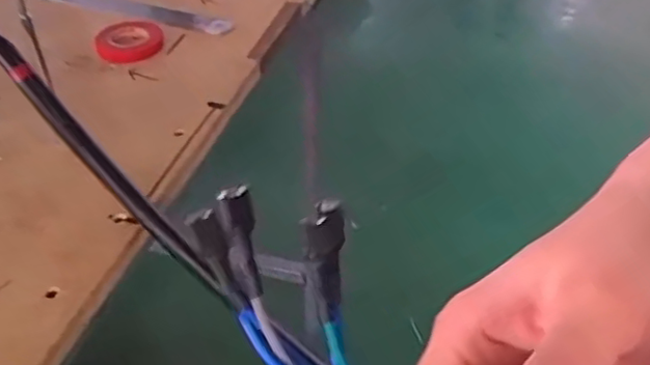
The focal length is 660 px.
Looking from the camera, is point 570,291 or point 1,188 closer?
point 570,291

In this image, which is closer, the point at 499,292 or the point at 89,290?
the point at 499,292

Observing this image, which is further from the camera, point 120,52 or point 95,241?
point 120,52

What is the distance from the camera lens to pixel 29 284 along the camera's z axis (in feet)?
1.275

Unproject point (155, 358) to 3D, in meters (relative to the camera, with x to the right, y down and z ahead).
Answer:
(-0.286, 0.296, 1.114)

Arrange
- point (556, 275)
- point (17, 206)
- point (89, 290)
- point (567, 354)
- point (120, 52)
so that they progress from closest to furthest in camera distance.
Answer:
point (567, 354) < point (556, 275) < point (89, 290) < point (17, 206) < point (120, 52)

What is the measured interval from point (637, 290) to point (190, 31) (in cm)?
52.5

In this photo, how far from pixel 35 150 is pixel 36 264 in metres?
0.119

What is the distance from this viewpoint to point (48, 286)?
1.277ft

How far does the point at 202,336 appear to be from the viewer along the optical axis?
3.683ft

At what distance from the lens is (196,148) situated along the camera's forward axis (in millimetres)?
498

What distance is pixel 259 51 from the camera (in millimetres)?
608

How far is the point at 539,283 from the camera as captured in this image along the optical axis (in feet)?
0.698

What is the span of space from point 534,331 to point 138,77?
446mm

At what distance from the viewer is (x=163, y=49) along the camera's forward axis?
0.618 m

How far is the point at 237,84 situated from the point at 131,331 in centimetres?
64.5

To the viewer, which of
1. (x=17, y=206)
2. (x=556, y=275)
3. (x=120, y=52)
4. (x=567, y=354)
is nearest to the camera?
(x=567, y=354)

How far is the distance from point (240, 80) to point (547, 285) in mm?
414

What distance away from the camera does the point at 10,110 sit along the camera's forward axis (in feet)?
1.848

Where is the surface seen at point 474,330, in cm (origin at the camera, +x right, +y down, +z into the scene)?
(4.8, 4.8, 21.5)

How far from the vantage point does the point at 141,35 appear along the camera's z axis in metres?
0.623

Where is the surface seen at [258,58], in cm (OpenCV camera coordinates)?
(-6.1, -11.3, 60.4)

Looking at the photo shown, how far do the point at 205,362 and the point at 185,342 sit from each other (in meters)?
0.058
